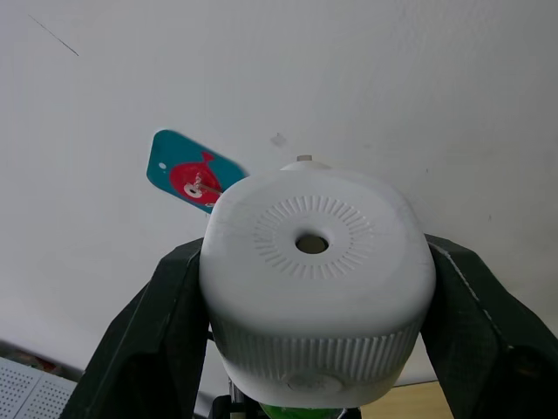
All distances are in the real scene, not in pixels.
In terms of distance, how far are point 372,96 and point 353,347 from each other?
16.3cm

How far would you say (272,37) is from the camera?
19.0 cm

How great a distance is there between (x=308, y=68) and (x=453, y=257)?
15.3cm

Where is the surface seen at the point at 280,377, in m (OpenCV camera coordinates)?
(0.000, 0.038, 0.077)

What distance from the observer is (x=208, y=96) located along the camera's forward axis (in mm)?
224

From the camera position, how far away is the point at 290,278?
0.074 metres

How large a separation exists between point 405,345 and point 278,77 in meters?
0.172

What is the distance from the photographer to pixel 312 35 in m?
0.184

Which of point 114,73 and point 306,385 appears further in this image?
point 114,73

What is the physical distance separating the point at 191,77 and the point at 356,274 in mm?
191

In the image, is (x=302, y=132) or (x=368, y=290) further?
(x=302, y=132)

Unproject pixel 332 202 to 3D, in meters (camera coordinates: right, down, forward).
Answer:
(0.014, -0.002, 0.091)

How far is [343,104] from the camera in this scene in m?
0.204

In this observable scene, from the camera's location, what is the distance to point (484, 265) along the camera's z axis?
2.85 inches

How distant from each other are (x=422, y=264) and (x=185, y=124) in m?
0.211

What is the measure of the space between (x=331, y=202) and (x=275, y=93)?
14.0 cm

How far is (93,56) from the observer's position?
23.0 cm

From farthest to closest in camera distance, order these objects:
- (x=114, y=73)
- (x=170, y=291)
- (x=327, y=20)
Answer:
(x=114, y=73) > (x=327, y=20) > (x=170, y=291)

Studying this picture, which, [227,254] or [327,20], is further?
[327,20]

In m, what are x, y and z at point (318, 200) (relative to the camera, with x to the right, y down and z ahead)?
(0.010, -0.003, 0.091)

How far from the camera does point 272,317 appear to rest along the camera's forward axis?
0.225 ft

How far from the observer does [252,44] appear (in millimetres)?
195

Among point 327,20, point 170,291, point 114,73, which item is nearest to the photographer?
point 170,291
